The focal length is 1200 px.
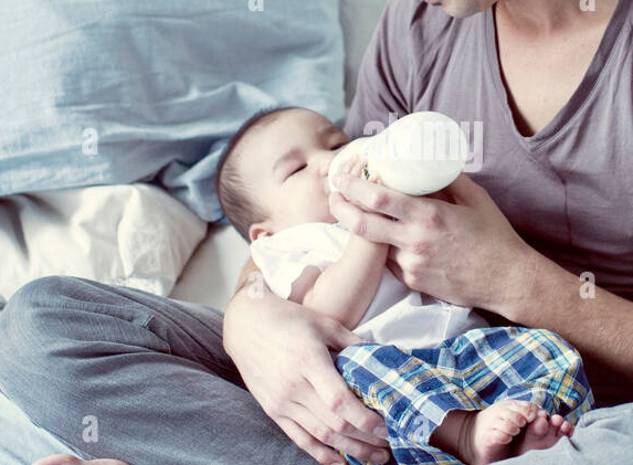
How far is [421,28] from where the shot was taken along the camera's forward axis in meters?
1.41

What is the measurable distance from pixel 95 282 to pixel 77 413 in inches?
6.8

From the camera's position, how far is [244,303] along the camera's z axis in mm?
1271

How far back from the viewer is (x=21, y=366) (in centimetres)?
122

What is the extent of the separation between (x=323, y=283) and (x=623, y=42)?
0.39m

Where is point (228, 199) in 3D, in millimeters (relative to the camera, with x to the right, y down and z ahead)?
(-110, -42, 1521)

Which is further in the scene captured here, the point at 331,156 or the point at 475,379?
the point at 331,156

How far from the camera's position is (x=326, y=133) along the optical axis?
1.46m

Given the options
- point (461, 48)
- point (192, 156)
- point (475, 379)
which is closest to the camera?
point (475, 379)

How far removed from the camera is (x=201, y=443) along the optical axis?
1187 millimetres

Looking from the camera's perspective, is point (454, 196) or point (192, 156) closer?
point (454, 196)

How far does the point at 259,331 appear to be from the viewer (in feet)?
3.99

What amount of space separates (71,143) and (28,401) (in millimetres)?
474

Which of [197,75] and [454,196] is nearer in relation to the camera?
[454,196]

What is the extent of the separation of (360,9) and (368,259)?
2.54 feet

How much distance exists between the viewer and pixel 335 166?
129cm

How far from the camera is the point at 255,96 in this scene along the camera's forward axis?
168cm

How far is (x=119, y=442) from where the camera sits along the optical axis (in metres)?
1.20

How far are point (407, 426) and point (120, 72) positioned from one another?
2.51ft

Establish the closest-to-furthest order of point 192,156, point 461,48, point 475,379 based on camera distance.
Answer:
point 475,379 → point 461,48 → point 192,156

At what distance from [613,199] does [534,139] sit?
0.10m

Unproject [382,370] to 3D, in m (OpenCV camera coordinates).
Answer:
(0.06, 0.13, 1.11)

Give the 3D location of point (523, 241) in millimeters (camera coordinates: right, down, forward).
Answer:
(209, 9, 1207)
